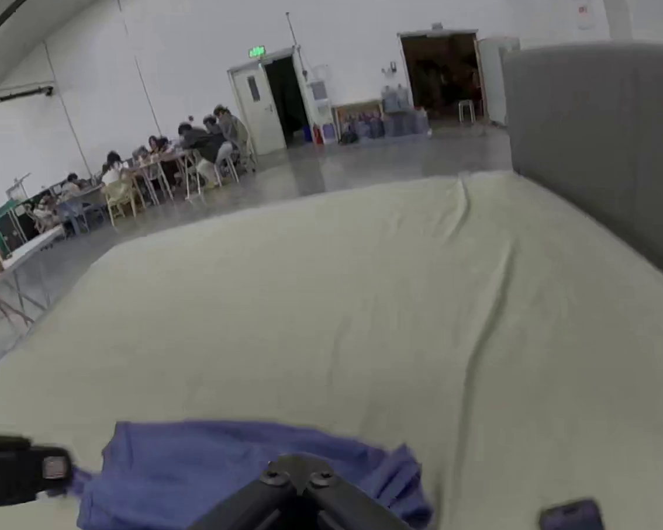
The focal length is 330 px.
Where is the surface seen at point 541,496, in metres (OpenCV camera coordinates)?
(0.246, 0.244, 0.263)

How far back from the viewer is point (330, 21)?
5.414 m

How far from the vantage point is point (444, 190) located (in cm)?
114.7

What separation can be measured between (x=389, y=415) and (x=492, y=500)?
0.176m

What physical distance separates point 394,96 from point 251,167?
9.881ft

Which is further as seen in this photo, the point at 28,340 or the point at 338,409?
the point at 28,340

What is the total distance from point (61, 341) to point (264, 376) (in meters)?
0.745

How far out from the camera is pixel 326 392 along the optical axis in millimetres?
460

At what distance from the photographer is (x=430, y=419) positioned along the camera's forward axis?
0.389 m

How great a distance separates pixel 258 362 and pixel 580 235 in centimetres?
83.6

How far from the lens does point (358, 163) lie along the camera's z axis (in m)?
4.250

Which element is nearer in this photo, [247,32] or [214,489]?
[214,489]

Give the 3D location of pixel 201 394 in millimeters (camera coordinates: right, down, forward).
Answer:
(-217, 214, 497)

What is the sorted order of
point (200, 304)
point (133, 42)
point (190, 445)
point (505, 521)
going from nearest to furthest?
1. point (505, 521)
2. point (190, 445)
3. point (200, 304)
4. point (133, 42)

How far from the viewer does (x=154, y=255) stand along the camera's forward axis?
1.183 meters

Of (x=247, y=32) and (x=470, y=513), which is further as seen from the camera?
(x=247, y=32)

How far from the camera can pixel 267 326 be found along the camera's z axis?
631 mm

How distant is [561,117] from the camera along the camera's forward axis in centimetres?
90.9

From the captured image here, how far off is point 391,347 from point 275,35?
7003 millimetres

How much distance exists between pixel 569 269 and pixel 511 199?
44.5 cm

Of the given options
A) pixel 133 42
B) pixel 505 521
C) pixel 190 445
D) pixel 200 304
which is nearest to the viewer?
pixel 505 521

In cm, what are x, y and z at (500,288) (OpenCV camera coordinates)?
(32.9, 3.8, 59.7)

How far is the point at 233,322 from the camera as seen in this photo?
26.22 inches
